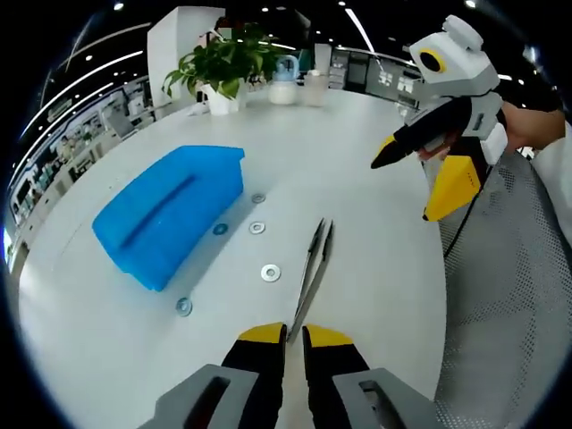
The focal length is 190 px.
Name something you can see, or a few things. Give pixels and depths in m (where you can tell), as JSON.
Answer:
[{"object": "tweezers", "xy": [306, 279], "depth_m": 0.149}, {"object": "blue container", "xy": [170, 214], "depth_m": 0.125}, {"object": "potted plant", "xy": [222, 75]}]

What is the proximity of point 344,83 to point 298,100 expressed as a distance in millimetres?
5427

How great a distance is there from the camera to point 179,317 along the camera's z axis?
0.120m

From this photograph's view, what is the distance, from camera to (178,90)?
1.656 metres

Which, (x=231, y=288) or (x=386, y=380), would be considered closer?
(x=386, y=380)

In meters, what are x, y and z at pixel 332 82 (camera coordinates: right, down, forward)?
(1.114, -4.338, 4.171)

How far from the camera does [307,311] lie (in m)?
0.131

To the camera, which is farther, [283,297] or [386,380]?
[283,297]

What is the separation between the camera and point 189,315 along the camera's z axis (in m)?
0.123

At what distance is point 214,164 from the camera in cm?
21.6

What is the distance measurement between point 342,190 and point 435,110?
15.1 centimetres

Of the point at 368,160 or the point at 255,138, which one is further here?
the point at 255,138

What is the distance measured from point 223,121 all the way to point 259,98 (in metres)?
0.388

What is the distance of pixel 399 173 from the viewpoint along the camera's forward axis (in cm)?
26.7

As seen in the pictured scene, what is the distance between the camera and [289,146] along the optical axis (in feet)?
1.025

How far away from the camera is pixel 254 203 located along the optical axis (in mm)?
208

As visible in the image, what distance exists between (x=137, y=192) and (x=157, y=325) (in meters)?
0.160

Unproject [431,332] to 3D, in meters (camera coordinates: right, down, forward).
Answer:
(0.116, 0.087, 0.110)
